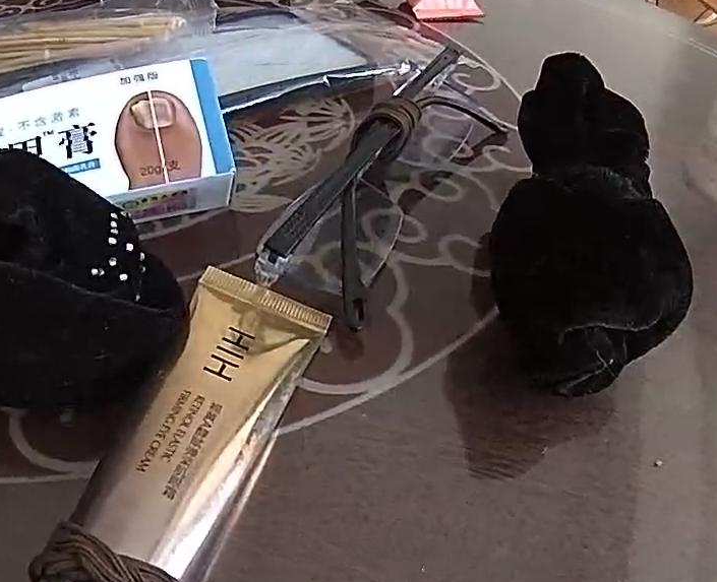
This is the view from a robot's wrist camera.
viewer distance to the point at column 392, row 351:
6.1 in.
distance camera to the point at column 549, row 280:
5.8 in.
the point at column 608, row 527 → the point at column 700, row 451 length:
1.6 in.
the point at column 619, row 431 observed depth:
5.8 in.
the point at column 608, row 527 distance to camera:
5.0 in.
